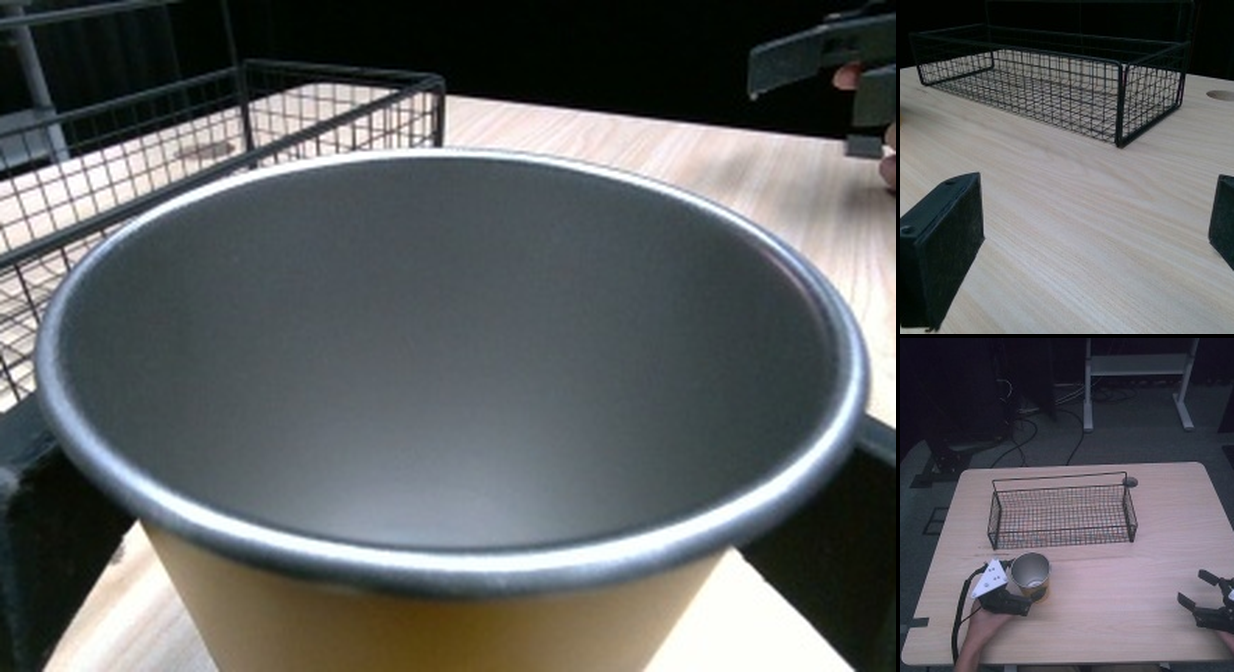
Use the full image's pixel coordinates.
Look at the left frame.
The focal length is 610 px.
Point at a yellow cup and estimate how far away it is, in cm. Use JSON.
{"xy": [441, 421], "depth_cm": 11.2}
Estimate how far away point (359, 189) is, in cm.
9.5
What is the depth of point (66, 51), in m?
2.13
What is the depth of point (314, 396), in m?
0.11
